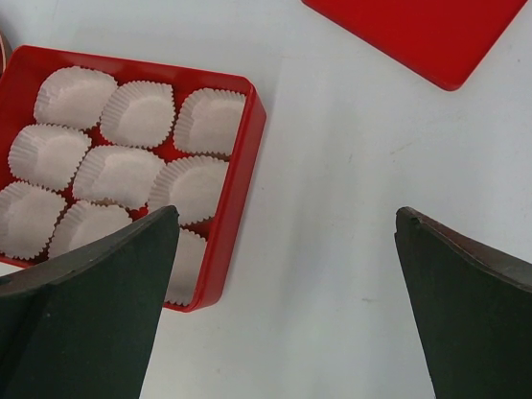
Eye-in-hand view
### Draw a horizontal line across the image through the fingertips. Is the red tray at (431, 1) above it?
Yes.

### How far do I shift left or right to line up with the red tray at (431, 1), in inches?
Right: 6 inches.

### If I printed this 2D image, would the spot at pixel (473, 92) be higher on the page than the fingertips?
Yes.

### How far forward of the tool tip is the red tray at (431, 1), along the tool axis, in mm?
296 millimeters.

